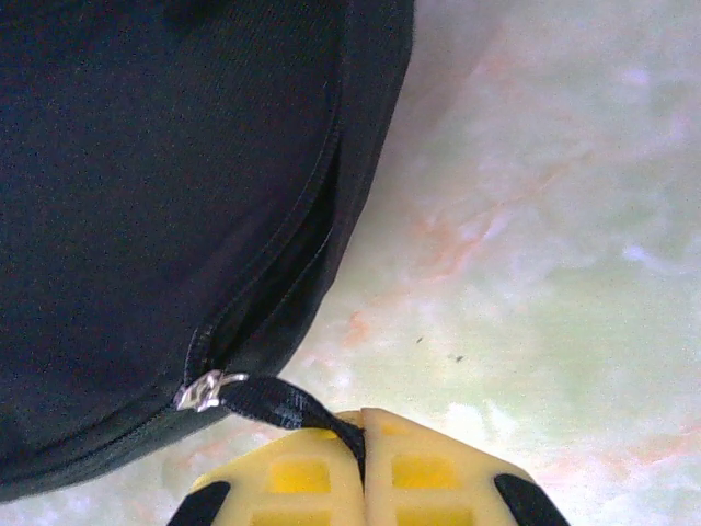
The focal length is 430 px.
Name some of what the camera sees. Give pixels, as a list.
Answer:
- black pull strap (279,403)

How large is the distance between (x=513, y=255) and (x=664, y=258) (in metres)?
0.050

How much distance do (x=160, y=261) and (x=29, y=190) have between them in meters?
0.091

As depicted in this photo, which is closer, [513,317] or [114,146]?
[513,317]

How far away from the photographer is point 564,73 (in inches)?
6.23

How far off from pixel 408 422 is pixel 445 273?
0.094m

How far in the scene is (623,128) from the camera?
152mm

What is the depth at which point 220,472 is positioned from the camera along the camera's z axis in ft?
0.218

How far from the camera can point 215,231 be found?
0.625ft

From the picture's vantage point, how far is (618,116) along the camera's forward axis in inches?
6.02

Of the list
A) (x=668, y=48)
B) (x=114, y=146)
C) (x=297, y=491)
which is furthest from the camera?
(x=114, y=146)

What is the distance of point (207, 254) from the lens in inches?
7.47

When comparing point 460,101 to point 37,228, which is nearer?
point 460,101

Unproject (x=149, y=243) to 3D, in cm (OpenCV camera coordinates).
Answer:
(-9.6, -0.9, 20.0)

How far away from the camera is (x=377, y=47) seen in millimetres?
173

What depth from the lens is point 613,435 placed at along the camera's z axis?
15.2cm

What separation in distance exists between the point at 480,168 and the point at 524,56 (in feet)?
0.149

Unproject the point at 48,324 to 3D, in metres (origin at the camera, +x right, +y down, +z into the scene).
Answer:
(-0.157, 0.031, 0.217)
